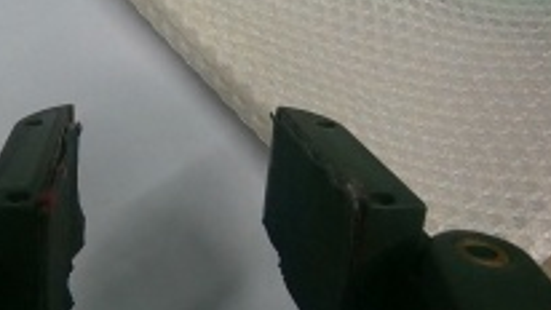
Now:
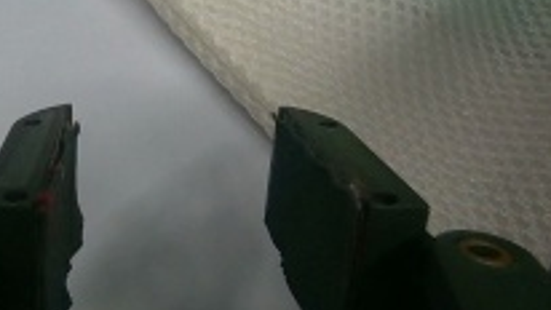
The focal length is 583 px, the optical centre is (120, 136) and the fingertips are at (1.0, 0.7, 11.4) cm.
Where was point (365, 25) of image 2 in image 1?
out of view
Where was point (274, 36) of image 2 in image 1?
[246, 14]
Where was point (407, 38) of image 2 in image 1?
[389, 13]
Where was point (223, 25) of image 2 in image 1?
[192, 5]
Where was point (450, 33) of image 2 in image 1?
[435, 6]
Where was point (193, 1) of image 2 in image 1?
out of view
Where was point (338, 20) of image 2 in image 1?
out of view
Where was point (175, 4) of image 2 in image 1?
out of view
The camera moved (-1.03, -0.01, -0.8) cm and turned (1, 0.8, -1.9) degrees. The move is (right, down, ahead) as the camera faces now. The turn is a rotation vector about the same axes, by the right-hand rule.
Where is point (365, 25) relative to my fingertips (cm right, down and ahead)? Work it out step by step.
Match in image 1: out of view, so can't triangulate
Depth by eye ≈ 15.6 cm
Right of the camera = (x - centre x) × depth / focal length = (365 - 120) × 15.6 / 583 = 6.6 cm
Down from the camera = (y - centre y) × depth / focal length = (25 - 136) × 15.6 / 583 = -3.0 cm
From the fingertips = (right, down, depth) - fingertips = (6.6, -3.0, 15.6) - (1.0, 0.7, 11.4) = (5.6, -3.7, 4.2) cm
Is that point where the fingertips would close? no
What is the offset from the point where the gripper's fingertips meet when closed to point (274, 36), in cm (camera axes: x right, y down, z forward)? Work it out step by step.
Match in image 1: (246, 14)
Lens distortion: small
Without the rotation = (246, 14) rotated by (-1, -0.8, 1.9) degrees = (241, 29)
Parallax in x = 241 - 274 = -33 px
Pixels from centre = 241 - 120 = 121 px
Depth = (focal length × move right - pixels from centre × move ahead) / parallax = (583 × (-1.03) - 121 × (-0.8)) / (-33) = (-600.49 - (-96.8)) / (-33) = -503.69 / (-33) = 15.3 cm
Right of the camera = (x - centre x) × depth / focal length = (274 - 120) × 15.3 / 583 = 4.0 cm
Down from the camera = (y - centre y) × depth / focal length = (36 - 136) × 15.3 / 583 = -2.6 cm
From the fingertips = (right, down, depth) - fingertips = (4.0, -2.6, 15.3) - (1.0, 0.7, 11.4) = (3.0, -3.3, 3.9) cm
Is that point where the fingertips would close? no
